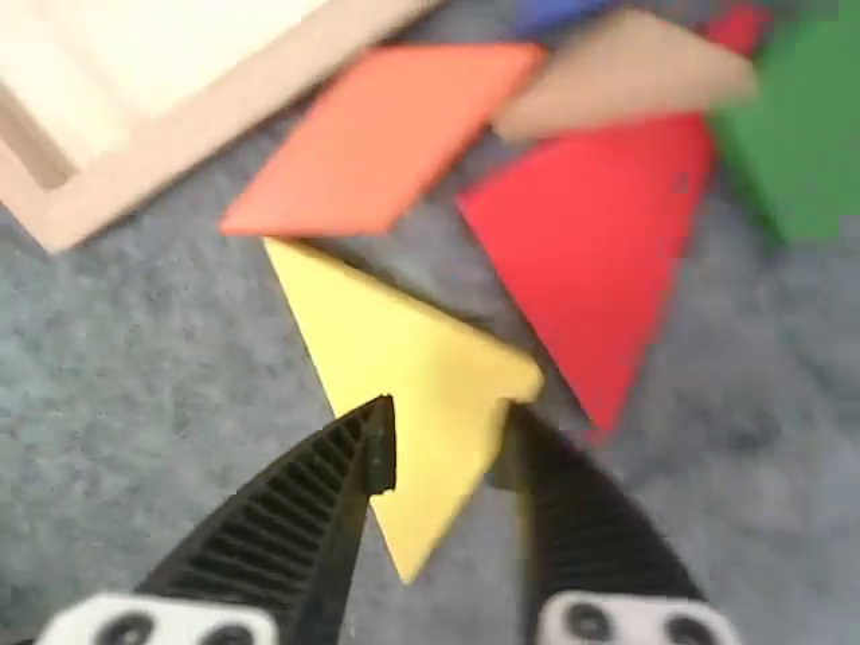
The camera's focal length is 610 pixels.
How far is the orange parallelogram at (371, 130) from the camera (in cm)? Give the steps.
True span ≈ 2.7 cm
Opposite edges: (328, 90), (430, 185)
Span in pixels = √((430 − 328)² + (185 − 90)²) = 139 px
Depth = focal length × true span / span in pixels = 610 × 2.7 / 139 = 11.8 cm
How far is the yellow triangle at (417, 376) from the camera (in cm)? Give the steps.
True span ≈ 4.2 cm
Opposite edges: (334, 411), (503, 342)
Span in pixels = √((503 − 334)² + (411 − 342)²) = 183 px
Depth = focal length × true span / span in pixels = 610 × 4.2 / 183 = 14.0 cm
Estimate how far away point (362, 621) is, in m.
0.175
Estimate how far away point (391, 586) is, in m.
0.170
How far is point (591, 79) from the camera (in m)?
0.115
